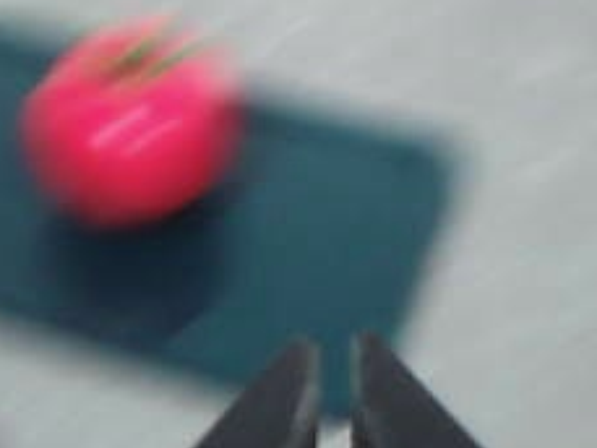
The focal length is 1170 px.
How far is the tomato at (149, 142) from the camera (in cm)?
47.6
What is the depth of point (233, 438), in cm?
9.8
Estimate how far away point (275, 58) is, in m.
0.587
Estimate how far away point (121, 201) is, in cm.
46.8
